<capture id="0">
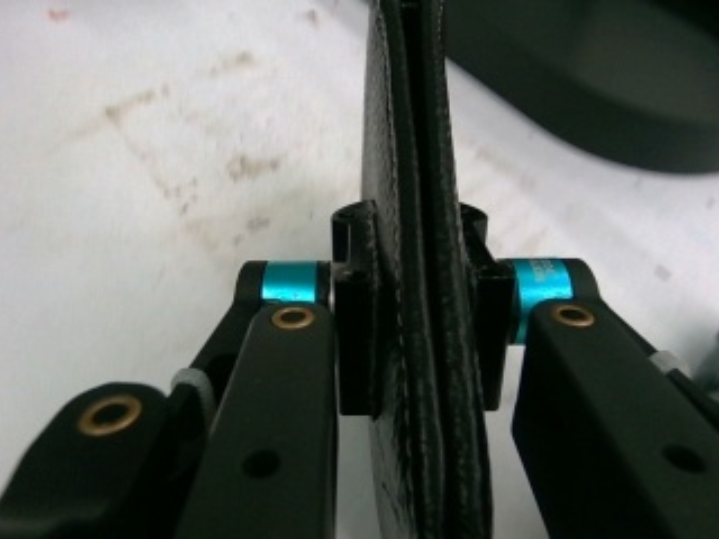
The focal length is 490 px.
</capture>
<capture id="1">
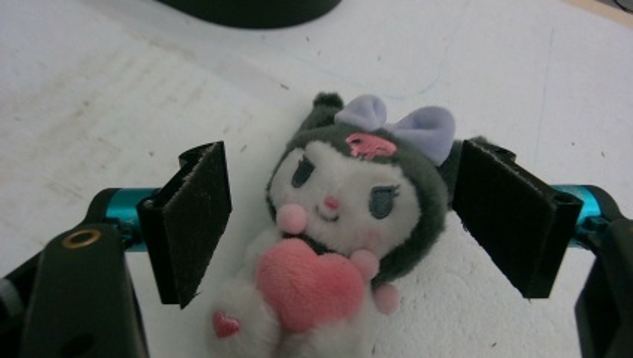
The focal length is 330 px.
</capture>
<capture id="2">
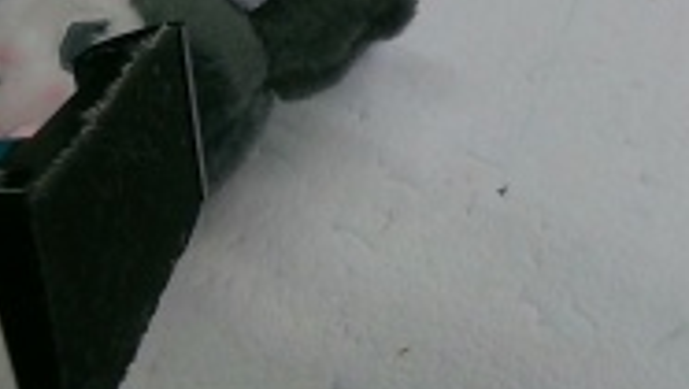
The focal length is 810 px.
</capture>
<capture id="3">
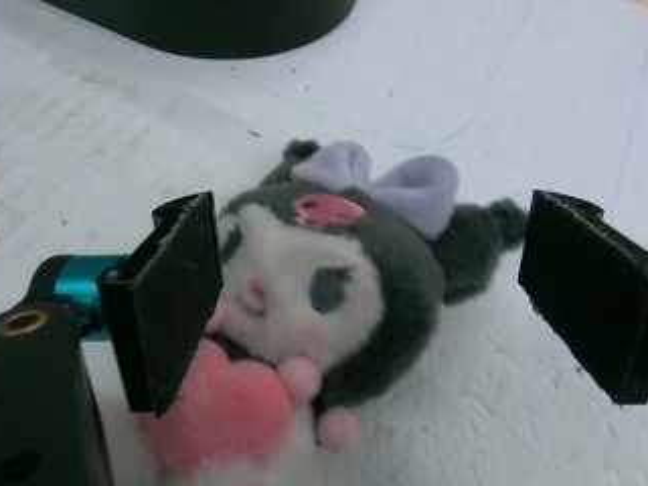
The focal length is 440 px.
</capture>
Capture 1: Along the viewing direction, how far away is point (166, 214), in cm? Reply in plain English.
In camera coordinates, point (166, 214) has a depth of 6.8 centimeters.
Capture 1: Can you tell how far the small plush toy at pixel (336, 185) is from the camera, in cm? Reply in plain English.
Looking through the camera, the small plush toy at pixel (336, 185) is about 10.5 centimeters away.
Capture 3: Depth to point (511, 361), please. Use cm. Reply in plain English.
The camera sees point (511, 361) at a depth of 14.5 centimeters.
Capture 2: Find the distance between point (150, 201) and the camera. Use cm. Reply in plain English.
The range from the camera to point (150, 201) is 9.2 centimeters.
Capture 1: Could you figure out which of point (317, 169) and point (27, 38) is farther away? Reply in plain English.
Checking point (317, 169) against point (27, 38), the farther from the camera turns out to be point (27, 38).
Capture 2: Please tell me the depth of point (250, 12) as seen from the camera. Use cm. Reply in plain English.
Point (250, 12) is at a depth of 17.4 centimeters.
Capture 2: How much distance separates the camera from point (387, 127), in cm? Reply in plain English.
From the lens, point (387, 127) is about 20.7 centimeters away.
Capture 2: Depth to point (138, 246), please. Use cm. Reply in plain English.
The z-distance from the camera to point (138, 246) is 8.9 centimeters.
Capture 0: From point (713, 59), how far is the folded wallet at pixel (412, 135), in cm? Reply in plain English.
The distance separating point (713, 59) and the folded wallet at pixel (412, 135) is roughly 25.4 centimeters.
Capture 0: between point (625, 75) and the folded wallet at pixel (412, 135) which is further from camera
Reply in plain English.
Comparing the folded wallet at pixel (412, 135) and point (625, 75), the more distant object is point (625, 75).
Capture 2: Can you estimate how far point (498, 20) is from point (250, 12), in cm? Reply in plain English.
A string stretched from point (250, 12) to point (498, 20) would measure 8.4 centimeters.
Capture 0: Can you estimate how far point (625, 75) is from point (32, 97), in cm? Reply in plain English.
Taking depth into account, point (32, 97) and point (625, 75) are 28.7 centimeters apart.
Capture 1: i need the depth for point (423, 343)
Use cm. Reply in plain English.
The estimated depth of point (423, 343) from the camera is 13.3 centimeters.
